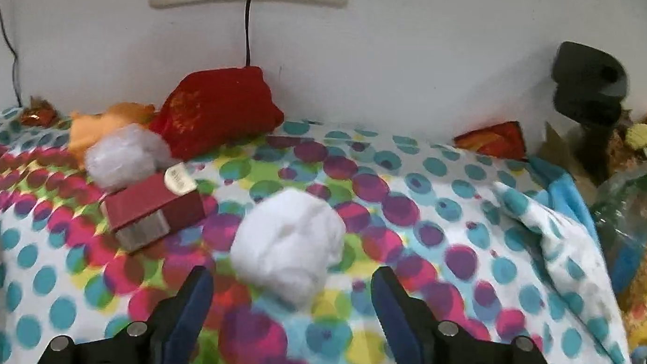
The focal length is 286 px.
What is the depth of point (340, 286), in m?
0.15
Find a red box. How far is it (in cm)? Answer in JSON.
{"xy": [152, 207], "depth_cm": 15.3}
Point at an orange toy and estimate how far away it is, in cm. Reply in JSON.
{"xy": [106, 123], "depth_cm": 19.3}
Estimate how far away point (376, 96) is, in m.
0.24
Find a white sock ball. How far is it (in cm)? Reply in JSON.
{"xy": [290, 247], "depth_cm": 12.3}
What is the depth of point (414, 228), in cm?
18.4
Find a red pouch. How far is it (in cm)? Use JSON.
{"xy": [212, 108], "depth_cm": 20.3}
